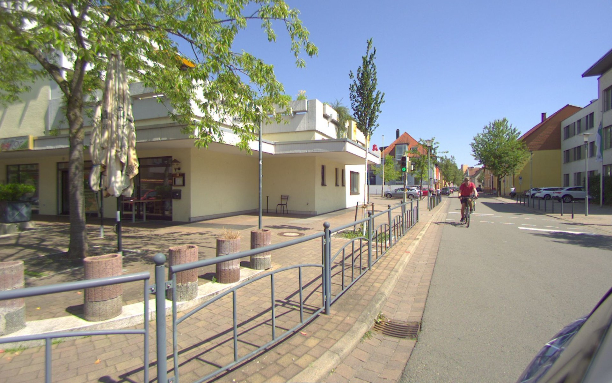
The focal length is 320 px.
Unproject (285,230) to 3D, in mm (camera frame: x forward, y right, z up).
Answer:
(9490, -495, -1220)

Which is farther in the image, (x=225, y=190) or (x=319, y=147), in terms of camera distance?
(x=225, y=190)

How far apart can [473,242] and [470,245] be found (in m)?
0.69

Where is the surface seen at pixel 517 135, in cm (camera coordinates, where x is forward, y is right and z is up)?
(4554, 3101, 718)

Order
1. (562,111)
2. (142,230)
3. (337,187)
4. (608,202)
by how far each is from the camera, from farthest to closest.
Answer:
(562,111) > (608,202) > (337,187) > (142,230)

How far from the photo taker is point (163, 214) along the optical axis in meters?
15.1

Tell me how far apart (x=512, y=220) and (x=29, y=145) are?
65.2ft

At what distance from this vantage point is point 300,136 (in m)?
15.1

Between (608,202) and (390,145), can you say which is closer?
(608,202)

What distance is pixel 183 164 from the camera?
11.8 meters

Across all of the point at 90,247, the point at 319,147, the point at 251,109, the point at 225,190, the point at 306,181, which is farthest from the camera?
the point at 306,181

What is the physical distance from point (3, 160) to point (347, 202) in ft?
61.9

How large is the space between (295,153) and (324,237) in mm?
6506

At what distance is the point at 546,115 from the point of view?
52.6 metres

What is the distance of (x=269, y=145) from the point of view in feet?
42.4

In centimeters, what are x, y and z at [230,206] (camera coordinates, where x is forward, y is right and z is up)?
(1396, -313, -79)

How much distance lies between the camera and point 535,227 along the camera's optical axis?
11841mm

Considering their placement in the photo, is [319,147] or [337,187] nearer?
[319,147]

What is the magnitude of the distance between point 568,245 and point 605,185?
849 inches

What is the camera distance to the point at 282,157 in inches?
610

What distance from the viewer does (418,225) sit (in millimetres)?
11624

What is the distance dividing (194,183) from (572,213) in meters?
21.2

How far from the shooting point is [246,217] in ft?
43.2
